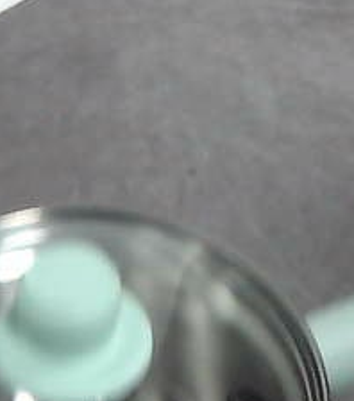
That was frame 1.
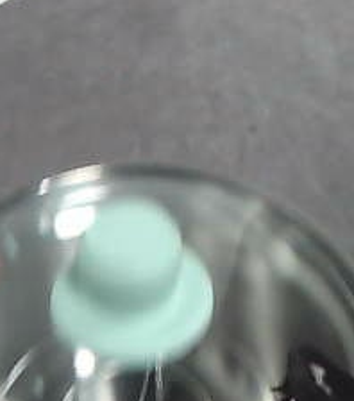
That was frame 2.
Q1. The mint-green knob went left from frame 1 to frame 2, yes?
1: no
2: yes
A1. 1: no

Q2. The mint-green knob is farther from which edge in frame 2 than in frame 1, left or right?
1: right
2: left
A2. 2: left

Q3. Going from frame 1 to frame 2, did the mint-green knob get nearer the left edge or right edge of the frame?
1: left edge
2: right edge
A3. 2: right edge

